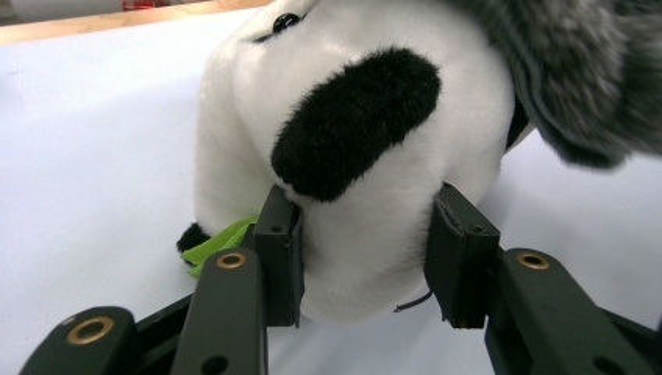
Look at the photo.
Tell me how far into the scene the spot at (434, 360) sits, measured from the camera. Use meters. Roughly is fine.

It's 0.16 m away.

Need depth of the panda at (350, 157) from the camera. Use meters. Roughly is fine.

Depth: 0.09 m.

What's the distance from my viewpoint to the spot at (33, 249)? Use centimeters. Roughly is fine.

Maybe 15 cm.

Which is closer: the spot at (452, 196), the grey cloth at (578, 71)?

The spot at (452, 196) is the nearer one.

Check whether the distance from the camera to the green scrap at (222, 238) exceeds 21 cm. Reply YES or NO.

NO

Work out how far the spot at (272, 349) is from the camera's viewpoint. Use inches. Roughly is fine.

The spot at (272, 349) sits about 6 in away.

